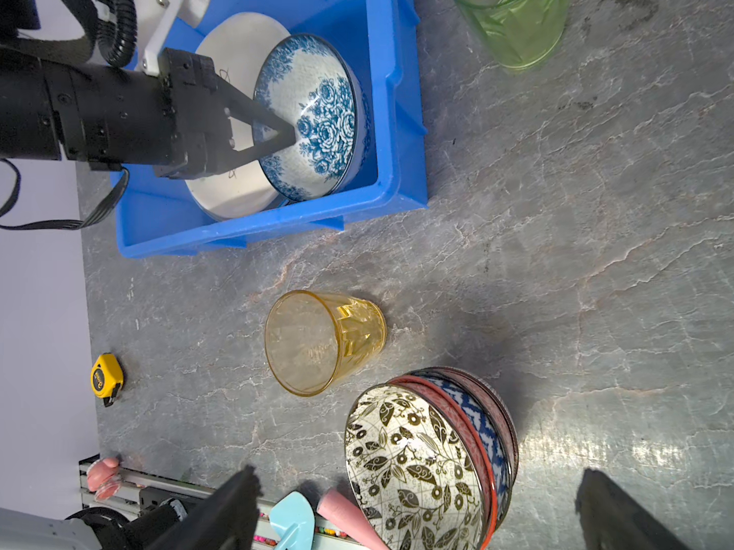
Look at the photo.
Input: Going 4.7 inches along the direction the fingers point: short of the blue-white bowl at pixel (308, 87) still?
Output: Yes
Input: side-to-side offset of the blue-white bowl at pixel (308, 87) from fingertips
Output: About 0.094 metres to the left, I think.
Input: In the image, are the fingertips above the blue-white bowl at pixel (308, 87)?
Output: No.
